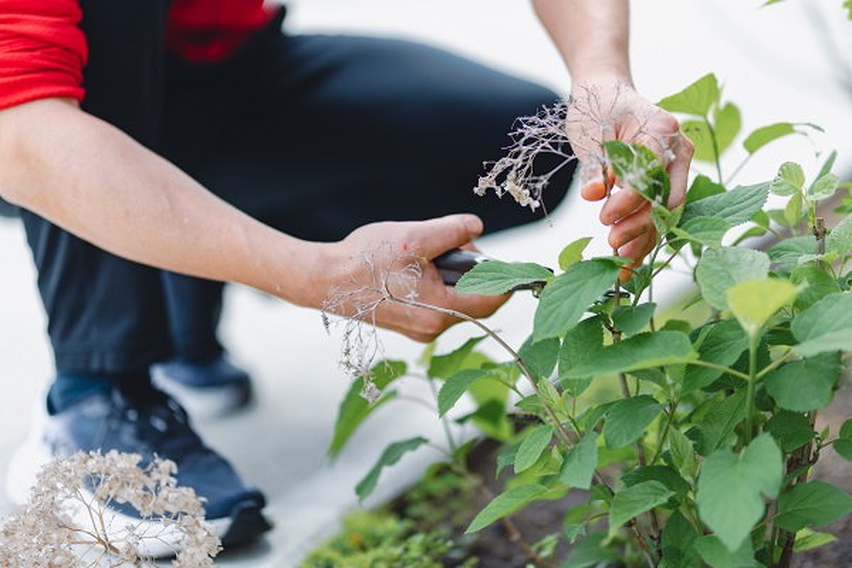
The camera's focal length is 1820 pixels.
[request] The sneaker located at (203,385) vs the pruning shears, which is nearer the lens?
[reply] The closer one is the pruning shears.
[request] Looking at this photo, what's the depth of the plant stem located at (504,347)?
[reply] About 1.50 m.
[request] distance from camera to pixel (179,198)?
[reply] Roughly 1.62 m.
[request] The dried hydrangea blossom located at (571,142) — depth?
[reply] Depth: 1.36 m.
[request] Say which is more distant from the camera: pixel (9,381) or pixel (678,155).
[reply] Pixel (9,381), I'd say.
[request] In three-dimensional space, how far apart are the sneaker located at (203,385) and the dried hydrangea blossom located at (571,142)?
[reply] Around 1.12 m.
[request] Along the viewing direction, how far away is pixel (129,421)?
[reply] 1.98 m.
